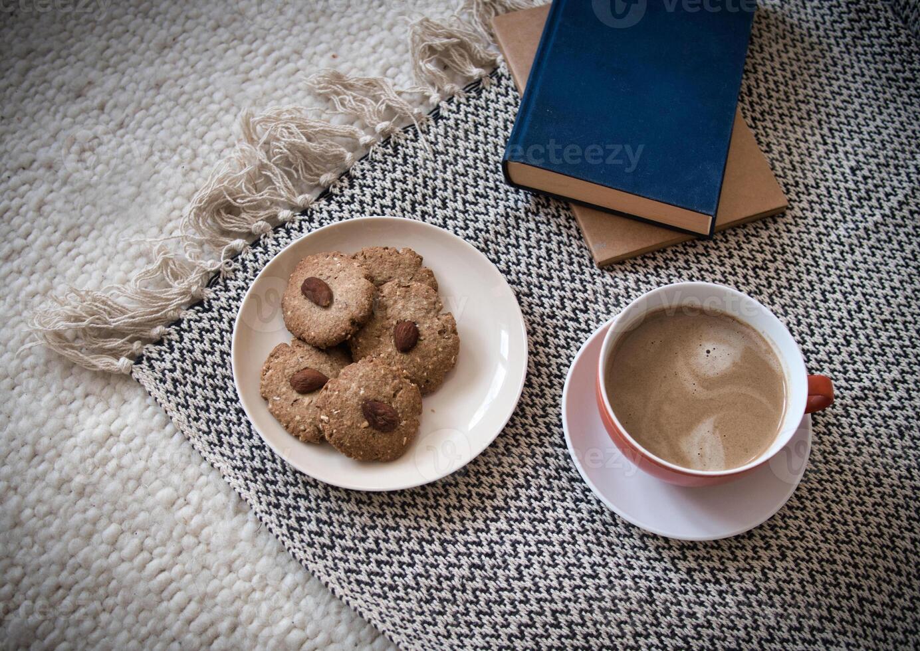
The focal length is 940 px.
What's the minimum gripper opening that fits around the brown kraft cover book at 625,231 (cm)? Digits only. 12.4
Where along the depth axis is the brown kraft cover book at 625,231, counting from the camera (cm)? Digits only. 57.4
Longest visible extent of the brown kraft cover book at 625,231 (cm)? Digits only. 19.3
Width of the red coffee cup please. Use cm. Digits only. 12.0
